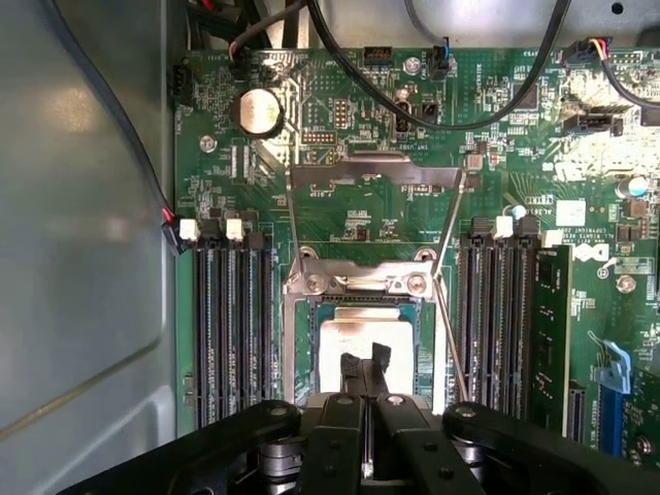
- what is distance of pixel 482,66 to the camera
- It's 0.184 m away.
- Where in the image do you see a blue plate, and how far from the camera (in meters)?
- I'd need a view that shows the blue plate, and this one doesn't.
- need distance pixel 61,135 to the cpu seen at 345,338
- About 0.131 m.
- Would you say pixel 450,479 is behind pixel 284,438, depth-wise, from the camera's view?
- no
